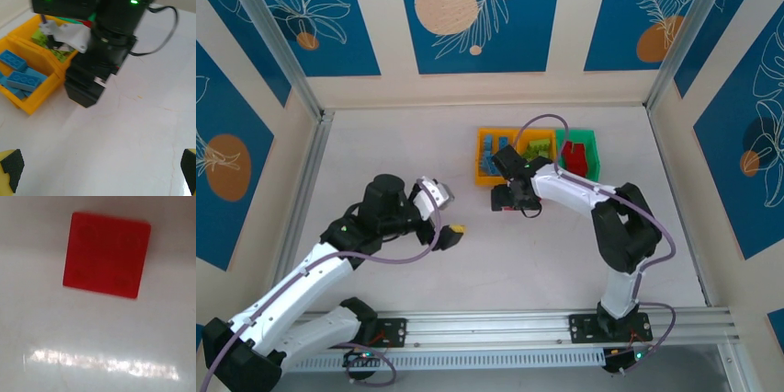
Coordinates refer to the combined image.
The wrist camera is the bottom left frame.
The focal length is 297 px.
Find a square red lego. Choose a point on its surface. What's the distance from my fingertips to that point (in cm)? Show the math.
Where the fingertips would meet: pixel (101, 366), depth ≈ 9.4 cm
Square red lego: pixel (106, 254), depth ≈ 11.8 cm
Forward = object depth - fingertip depth = 11.8 - 9.4 = 2.4 cm
Right of the fingertips ≈ 0.2 cm
Down from the fingertips ≈ -3.6 cm
Straight-line distance = sqrt(forward^2 + right^2 + down^2) = sqrt(2.4^2 + 0.2^2 + (-3.6)^2) = 4.3 cm
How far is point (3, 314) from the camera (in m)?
0.150
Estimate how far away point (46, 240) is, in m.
0.140
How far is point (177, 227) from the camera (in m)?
0.132
